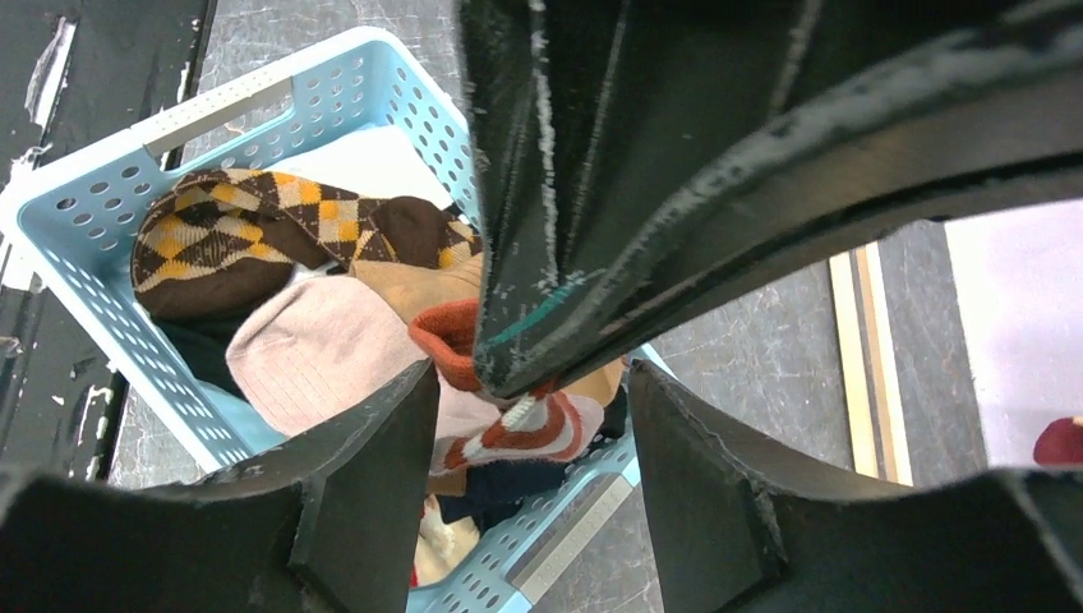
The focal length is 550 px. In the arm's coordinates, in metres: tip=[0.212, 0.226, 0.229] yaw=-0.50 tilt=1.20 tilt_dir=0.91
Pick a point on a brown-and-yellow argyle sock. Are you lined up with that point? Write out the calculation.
Brown-and-yellow argyle sock: pixel (244, 230)
Spot straight below the gripper: (532, 370)
Gap right in the image ≈ -0.104 m
Gap up in the image ≈ 0.109 m
Image right, in the arm's axes = (cos(yaw), sin(yaw)) = (cos(-0.50), sin(-0.50)) = (0.878, -0.479)
Image up, in the arm's axes = (-sin(yaw), cos(yaw)) = (0.479, 0.878)
Move = gap right × image right + gap up × image up = -0.104 × (0.878, -0.479) + 0.109 × (0.479, 0.878) = (-0.039, 0.146) m
Goal = tip + move = (0.212, 0.226) + (-0.039, 0.146) = (0.173, 0.372) m
Length of the move = √((-0.039)² + 0.146²) = 0.151 m
Lined up (within 0.02 m)? 0.151 ≥ 0.02, so no
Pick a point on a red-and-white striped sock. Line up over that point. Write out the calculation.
Red-and-white striped sock: pixel (535, 428)
Spot straight below the gripper: (532, 370)
Gap right in the image ≈ -0.008 m
Gap up in the image ≈ -0.017 m
Image right, in the arm's axes = (cos(yaw), sin(yaw)) = (cos(-0.50), sin(-0.50)) = (0.878, -0.479)
Image up, in the arm's axes = (-sin(yaw), cos(yaw)) = (0.479, 0.878)
Move = gap right × image right + gap up × image up = -0.008 × (0.878, -0.479) + (-0.017) × (0.479, 0.878) = (-0.015, -0.011) m
Goal = tip + move = (0.212, 0.226) + (-0.015, -0.011) = (0.197, 0.215) m
Length of the move = √((-0.015)² + (-0.011)²) = 0.019 m
Lined up to begin with (within 0.02 m)? 0.019 < 0.02, so yes
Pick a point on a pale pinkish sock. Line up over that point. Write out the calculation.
Pale pinkish sock: pixel (321, 358)
Spot straight below the gripper: (532, 370)
Gap right in the image ≈ -0.054 m
Gap up in the image ≈ 0.028 m
Image right, in the arm's axes = (cos(yaw), sin(yaw)) = (cos(-0.50), sin(-0.50)) = (0.878, -0.479)
Image up, in the arm's axes = (-sin(yaw), cos(yaw)) = (0.479, 0.878)
Move = gap right × image right + gap up × image up = -0.054 × (0.878, -0.479) + 0.028 × (0.479, 0.878) = (-0.034, 0.050) m
Goal = tip + move = (0.212, 0.226) + (-0.034, 0.050) = (0.178, 0.276) m
Length of the move = √((-0.034)² + 0.050²) = 0.060 m
Lined up to begin with (within 0.02 m)? 0.060 ≥ 0.02, so no
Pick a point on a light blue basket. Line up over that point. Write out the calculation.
Light blue basket: pixel (70, 211)
Spot straight below the gripper: (532, 370)
Gap right in the image ≈ -0.170 m
Gap up in the image ≈ 0.090 m
Image right, in the arm's axes = (cos(yaw), sin(yaw)) = (cos(-0.50), sin(-0.50)) = (0.878, -0.479)
Image up, in the arm's axes = (-sin(yaw), cos(yaw)) = (0.479, 0.878)
Move = gap right × image right + gap up × image up = -0.170 × (0.878, -0.479) + 0.090 × (0.479, 0.878) = (-0.106, 0.160) m
Goal = tip + move = (0.212, 0.226) + (-0.106, 0.160) = (0.106, 0.386) m
Length of the move = √((-0.106)² + 0.160²) = 0.192 m
Lined up to begin with (within 0.02 m)? 0.192 ≥ 0.02, so no
